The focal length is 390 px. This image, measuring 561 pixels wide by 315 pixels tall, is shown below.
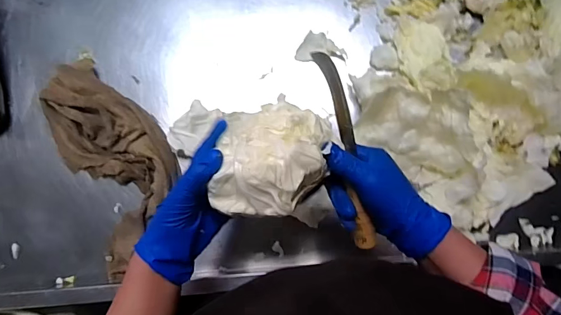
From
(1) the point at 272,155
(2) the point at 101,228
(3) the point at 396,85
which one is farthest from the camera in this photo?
(2) the point at 101,228

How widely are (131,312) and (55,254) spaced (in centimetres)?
26.7

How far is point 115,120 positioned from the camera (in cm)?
54.9

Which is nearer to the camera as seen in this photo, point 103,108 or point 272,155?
point 272,155

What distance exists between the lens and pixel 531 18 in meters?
0.538

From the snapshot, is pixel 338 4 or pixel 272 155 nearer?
pixel 272 155

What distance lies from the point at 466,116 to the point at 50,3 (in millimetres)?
634

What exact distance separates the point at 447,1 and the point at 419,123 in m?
0.191

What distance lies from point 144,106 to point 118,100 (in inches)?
1.52

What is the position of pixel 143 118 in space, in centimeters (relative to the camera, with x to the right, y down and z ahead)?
(-19.6, -5.6, 56.1)

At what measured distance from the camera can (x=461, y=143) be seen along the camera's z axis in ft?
1.675

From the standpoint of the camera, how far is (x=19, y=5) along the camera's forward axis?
60.9 cm

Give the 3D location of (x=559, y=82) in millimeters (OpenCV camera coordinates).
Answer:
(369, -99, 519)

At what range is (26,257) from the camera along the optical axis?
22.04 inches

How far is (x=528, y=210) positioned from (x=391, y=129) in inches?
9.05

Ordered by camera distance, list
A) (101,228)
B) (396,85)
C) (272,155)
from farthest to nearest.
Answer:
(101,228) > (396,85) > (272,155)

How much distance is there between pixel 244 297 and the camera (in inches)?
13.05

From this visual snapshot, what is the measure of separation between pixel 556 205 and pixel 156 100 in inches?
23.45

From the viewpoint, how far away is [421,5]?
584 millimetres

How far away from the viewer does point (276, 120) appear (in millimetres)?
376

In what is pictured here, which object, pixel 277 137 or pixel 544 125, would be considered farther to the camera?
pixel 544 125

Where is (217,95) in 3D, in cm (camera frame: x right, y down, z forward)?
(-9.4, -9.3, 58.2)

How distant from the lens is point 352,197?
389mm
